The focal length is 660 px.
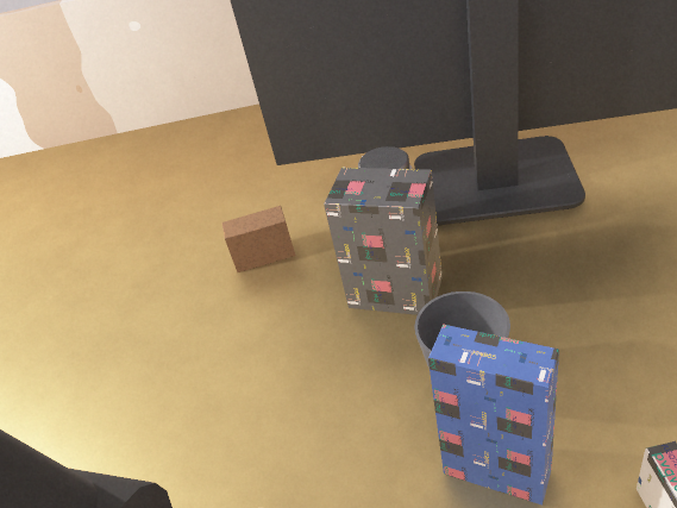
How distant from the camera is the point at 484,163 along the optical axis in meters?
0.899

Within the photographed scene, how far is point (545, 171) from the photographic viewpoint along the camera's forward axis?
0.934m

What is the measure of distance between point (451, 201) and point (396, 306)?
0.208m

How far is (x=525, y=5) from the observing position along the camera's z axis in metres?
0.782

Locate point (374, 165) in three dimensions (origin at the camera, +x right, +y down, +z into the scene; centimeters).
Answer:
(4.3, -10.6, 79.7)

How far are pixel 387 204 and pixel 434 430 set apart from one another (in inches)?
9.24

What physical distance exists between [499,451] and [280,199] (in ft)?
1.842

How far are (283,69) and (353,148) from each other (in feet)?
0.483

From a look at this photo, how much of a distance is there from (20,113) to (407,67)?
2.558 feet

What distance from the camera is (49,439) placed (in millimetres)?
747

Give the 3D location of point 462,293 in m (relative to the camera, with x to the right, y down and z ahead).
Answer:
(0.126, 0.040, 0.677)

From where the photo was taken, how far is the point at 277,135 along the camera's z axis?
90.3 centimetres

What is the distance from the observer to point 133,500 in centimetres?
48.2

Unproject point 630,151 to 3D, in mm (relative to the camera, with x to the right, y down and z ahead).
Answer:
(416, -146, 951)

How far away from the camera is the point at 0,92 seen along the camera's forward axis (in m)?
1.194

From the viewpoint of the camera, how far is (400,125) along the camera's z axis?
2.925 feet

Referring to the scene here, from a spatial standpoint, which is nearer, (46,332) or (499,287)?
(499,287)

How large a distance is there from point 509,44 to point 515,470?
0.486 m

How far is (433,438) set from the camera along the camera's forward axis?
66.4cm
